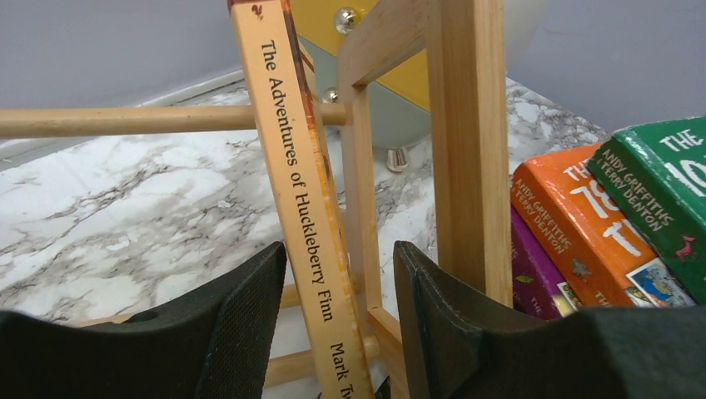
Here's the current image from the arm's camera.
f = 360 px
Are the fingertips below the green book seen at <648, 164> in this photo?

Yes.

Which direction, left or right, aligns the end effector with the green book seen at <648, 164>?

Right, that's it.

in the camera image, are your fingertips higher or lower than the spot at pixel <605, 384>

In the camera image, the fingertips appear higher than the spot at pixel <605, 384>.

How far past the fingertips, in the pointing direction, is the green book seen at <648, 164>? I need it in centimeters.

Something like 2.0 cm.

